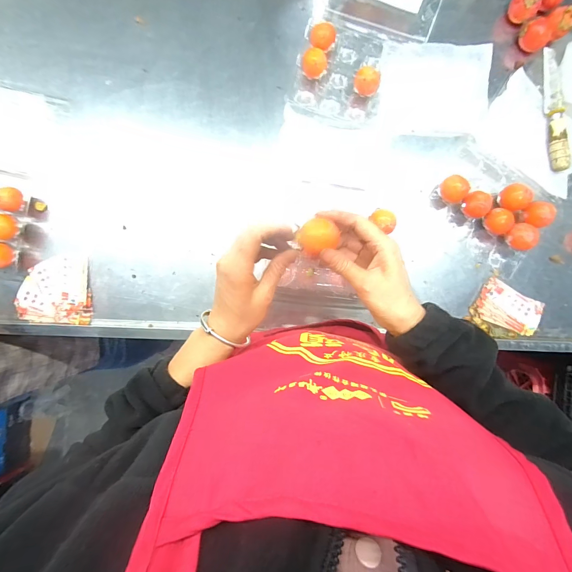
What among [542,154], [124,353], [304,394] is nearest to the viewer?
[304,394]

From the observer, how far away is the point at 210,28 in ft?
1.811

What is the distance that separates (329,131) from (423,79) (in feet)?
0.613

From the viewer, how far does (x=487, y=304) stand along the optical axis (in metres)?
0.543

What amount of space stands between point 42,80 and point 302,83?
0.454 metres

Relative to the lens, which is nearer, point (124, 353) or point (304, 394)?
point (304, 394)

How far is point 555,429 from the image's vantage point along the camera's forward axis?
11.05 inches

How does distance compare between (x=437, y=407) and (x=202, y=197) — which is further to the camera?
(x=202, y=197)

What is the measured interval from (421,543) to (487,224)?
0.523m

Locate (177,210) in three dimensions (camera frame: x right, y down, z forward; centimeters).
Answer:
(-18.6, -13.1, 54.3)

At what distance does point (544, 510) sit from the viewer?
6.29 inches

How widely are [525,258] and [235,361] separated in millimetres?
546

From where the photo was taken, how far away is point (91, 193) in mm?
554

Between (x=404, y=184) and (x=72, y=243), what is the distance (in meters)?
0.594

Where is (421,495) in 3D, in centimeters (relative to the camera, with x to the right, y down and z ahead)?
(6.8, 10.5, 15.6)

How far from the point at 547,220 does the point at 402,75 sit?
13.34 inches

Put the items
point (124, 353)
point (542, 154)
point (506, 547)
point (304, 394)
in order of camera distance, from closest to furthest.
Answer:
point (506, 547)
point (304, 394)
point (542, 154)
point (124, 353)

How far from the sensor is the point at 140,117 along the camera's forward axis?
54.3cm

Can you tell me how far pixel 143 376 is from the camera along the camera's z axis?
0.332 metres

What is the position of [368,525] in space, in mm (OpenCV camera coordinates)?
(37, 106, 139)

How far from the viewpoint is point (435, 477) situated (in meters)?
0.165

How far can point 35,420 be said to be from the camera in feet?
4.270

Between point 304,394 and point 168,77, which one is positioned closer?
point 304,394
